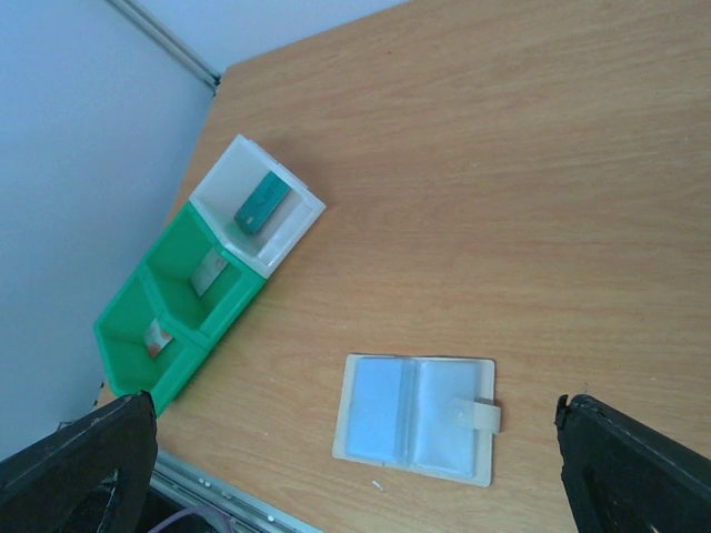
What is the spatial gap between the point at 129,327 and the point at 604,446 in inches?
27.56

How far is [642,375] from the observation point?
0.326 m

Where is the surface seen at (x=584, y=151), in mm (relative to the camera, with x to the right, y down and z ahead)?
(222, -107, 414)

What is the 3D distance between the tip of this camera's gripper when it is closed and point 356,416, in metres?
0.363

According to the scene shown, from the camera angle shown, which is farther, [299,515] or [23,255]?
[23,255]

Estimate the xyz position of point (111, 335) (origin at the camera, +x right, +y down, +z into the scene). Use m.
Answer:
(-0.355, 0.107, 0.640)

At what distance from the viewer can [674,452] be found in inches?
2.66

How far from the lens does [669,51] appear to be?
0.405 meters

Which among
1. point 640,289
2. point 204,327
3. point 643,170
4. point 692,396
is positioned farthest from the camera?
point 204,327

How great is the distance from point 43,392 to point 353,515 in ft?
1.958

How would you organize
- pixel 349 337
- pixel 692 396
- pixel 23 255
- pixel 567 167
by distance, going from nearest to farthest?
pixel 692 396 → pixel 567 167 → pixel 349 337 → pixel 23 255

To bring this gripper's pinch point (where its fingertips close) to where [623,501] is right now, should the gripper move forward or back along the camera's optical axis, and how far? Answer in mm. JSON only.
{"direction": "back", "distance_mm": 23}

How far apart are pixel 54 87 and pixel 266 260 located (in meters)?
0.500

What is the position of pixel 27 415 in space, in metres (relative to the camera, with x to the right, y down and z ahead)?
(-0.525, 0.247, 0.698)

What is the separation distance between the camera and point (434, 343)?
427 millimetres

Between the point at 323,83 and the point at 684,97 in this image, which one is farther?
the point at 323,83

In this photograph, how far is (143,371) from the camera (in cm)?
62.1

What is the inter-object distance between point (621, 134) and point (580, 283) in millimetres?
149

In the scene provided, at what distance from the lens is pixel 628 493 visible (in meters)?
0.070

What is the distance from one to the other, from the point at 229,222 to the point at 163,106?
0.395 metres

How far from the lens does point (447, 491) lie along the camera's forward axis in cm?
37.2

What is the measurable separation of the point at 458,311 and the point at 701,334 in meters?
0.188

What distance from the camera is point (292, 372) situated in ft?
1.674

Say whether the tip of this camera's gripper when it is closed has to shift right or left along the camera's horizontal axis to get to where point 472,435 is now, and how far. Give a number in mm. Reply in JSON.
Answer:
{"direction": "right", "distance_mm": 102}

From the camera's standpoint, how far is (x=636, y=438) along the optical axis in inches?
2.84

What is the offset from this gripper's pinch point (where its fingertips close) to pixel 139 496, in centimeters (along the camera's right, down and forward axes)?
(-4.4, 1.4, -0.8)

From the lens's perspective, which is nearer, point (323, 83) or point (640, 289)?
point (640, 289)
